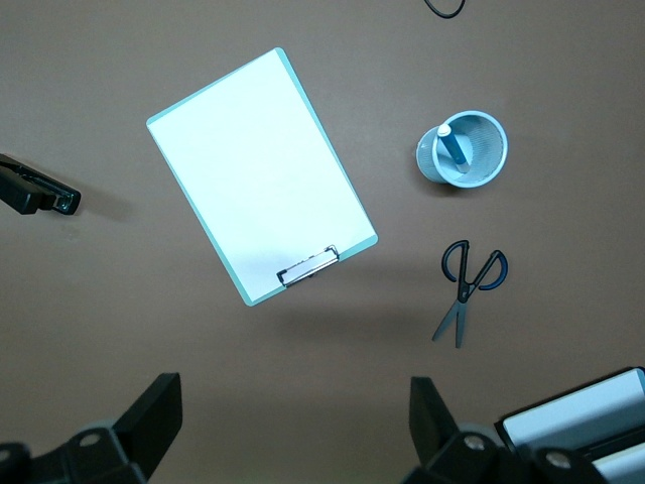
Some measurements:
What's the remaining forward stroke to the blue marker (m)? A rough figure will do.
About 0.29 meters.
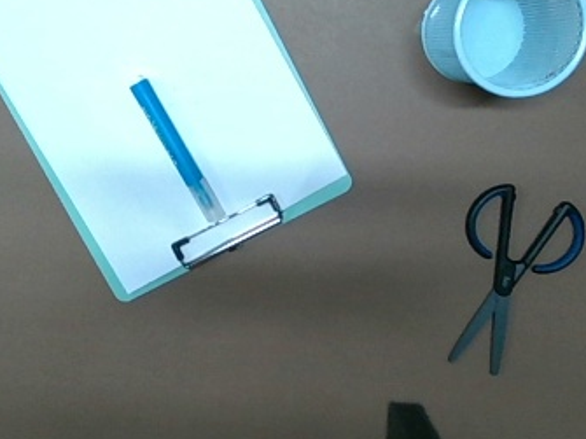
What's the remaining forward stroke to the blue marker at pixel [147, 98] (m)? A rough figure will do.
About 0.39 meters.
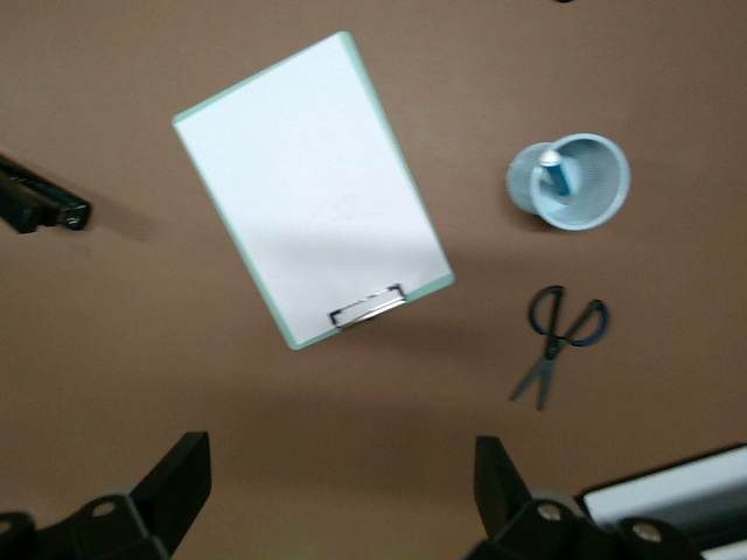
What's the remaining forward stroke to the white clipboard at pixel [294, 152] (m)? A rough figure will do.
About 0.38 meters.
